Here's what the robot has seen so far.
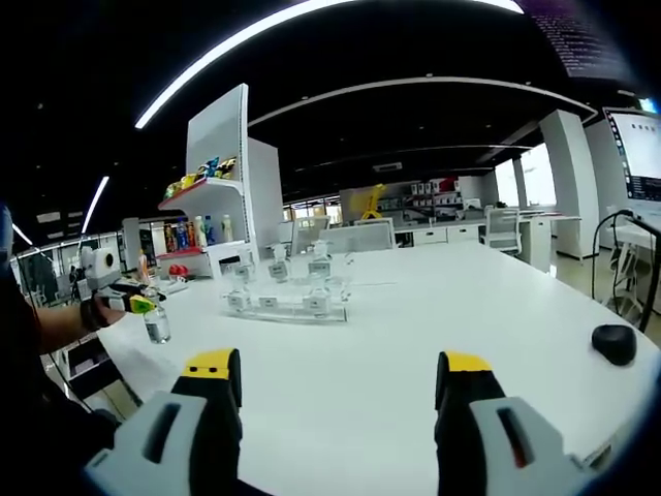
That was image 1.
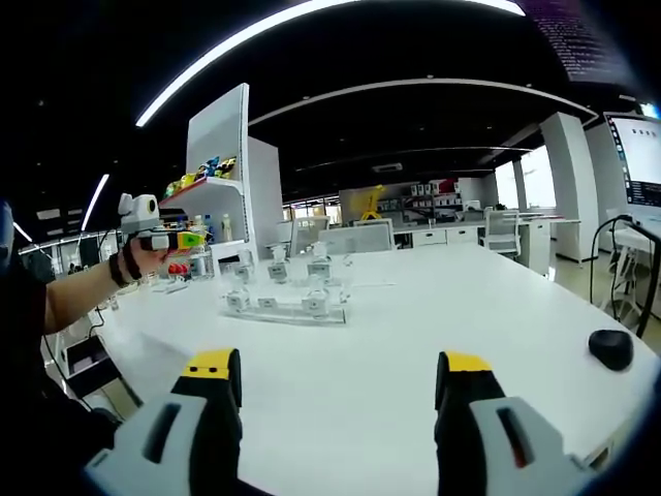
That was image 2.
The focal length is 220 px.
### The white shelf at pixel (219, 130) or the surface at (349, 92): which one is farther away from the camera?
The surface at (349, 92).

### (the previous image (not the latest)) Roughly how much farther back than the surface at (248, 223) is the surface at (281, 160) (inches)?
Roughly 138.7 inches.

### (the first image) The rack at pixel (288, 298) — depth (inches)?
Roughly 17.6 inches.

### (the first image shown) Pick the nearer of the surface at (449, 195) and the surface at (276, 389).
The surface at (276, 389).

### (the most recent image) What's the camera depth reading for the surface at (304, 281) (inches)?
Roughly 18.7 inches.

